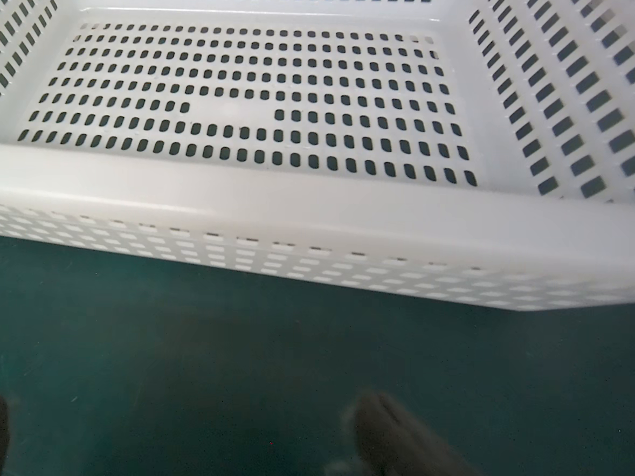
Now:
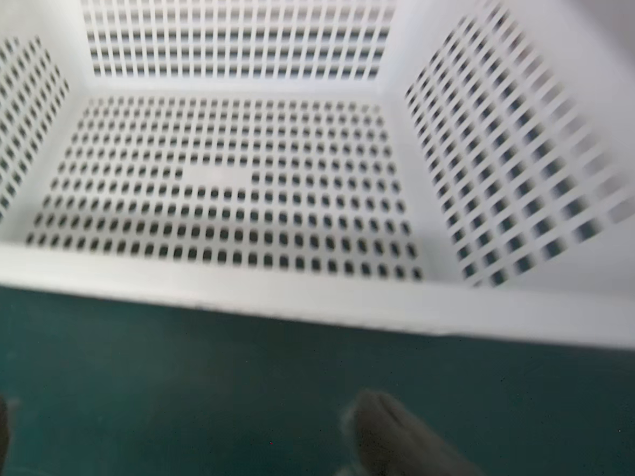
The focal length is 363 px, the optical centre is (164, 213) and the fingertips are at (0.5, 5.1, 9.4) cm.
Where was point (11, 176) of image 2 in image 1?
out of view
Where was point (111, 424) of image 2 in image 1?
[88, 406]
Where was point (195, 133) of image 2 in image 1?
[206, 64]
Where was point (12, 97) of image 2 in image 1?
out of view
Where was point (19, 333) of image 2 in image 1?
out of view
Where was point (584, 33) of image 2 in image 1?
out of view
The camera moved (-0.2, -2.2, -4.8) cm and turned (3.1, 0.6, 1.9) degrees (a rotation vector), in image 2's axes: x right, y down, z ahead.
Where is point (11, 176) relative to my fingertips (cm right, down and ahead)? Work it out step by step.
Match in image 1: out of view, so can't triangulate
Depth by eye ≈ 27.0 cm
Right of the camera ≈ -11.4 cm
Down from the camera ≈ -2.6 cm
Offset = (right, down, depth) − fingertips = (-11.4, -2.6, 27.0) − (0.5, 5.1, 9.4) = (-11.9, -7.7, 17.6) cm
Would the fingertips close on that exact spot? no
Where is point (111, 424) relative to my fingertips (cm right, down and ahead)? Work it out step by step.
Match in image 1: (88, 406)
Lens distortion: small
With the camera's turn undone = (88, 406) rotated by (-3.1, -0.6, -1.9) degrees = (89, 435)
Disparity in x = 89 − 111 = -22 px
Pixels from centre = 89 − 164 = -75 px
Depth = (focal length × move right − pixels from centre × move ahead) / disparity = (363 × (-0.2) − (-75) × (-4.8)) / (-22) = (-72.6 − 360) / (-22) = -432.6 / (-22) = 19.7 cm
Right of the camera ≈ -2.9 cm
Down from the camera ≈ 10.7 cm
Offset = (right, down, depth) − fingertips = (-2.9, 10.7, 19.7) − (0.5, 5.1, 9.4) = (-3.4, 5.6, 10.3) cm
Would the fingertips close on that exact spot? no
